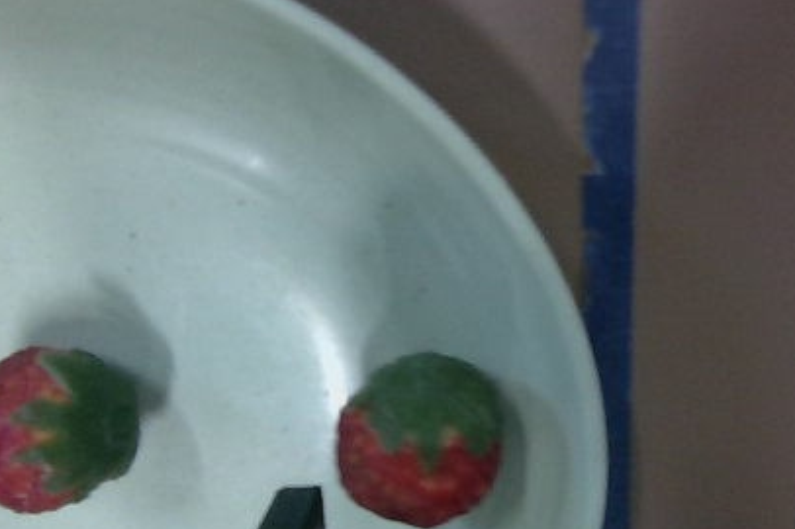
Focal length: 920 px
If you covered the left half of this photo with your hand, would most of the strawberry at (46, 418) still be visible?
no
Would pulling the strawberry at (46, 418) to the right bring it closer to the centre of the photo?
yes
